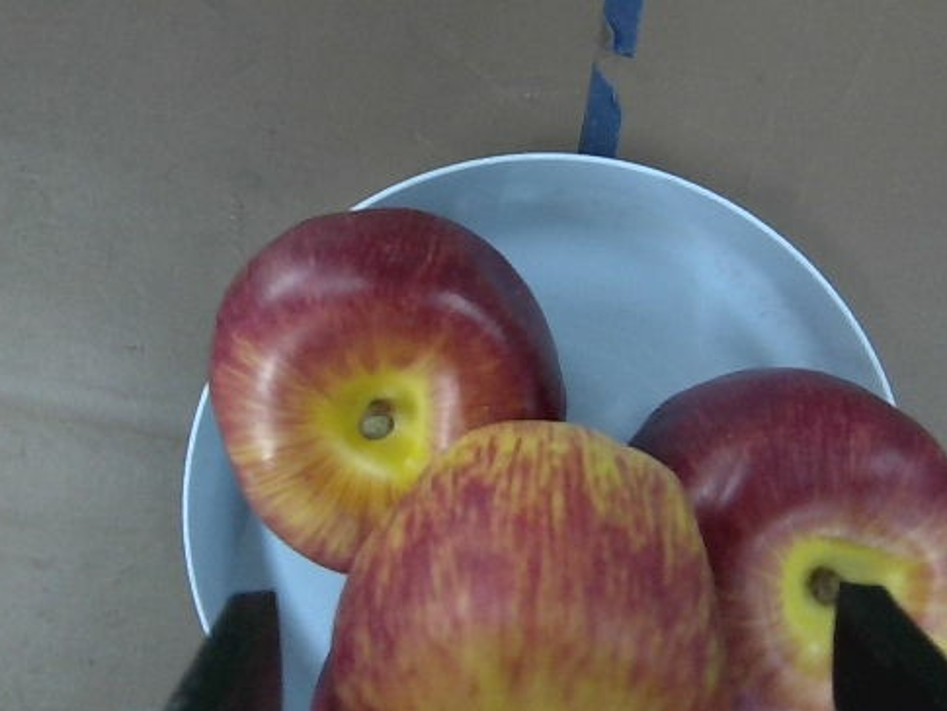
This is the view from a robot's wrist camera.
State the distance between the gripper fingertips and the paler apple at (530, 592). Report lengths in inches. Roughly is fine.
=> 2in
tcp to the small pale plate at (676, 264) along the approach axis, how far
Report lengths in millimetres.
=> 77mm
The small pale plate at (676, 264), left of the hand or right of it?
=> right
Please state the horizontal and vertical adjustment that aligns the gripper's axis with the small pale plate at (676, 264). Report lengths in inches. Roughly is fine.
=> right 1in and up 2in
